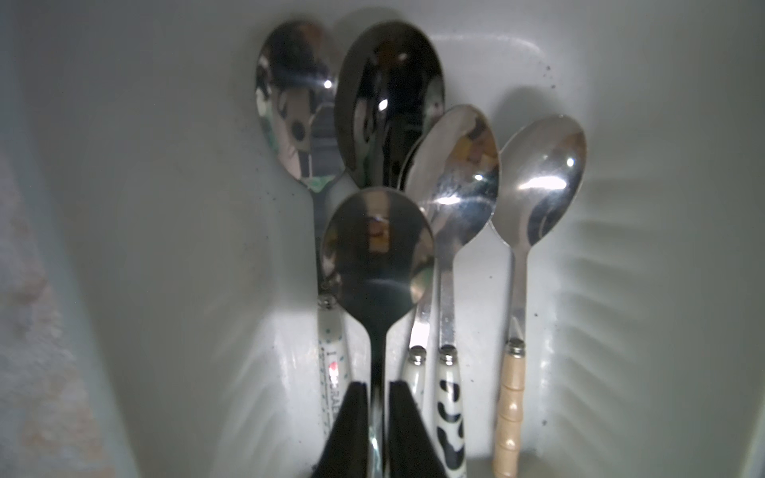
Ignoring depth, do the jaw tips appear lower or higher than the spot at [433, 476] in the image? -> Higher.
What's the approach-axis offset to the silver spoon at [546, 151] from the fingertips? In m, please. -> About 0.039 metres.
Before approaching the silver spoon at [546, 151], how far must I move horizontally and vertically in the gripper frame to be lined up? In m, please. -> 0.062 metres right / 0.072 metres up.
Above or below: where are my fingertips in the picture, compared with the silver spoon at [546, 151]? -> Below.
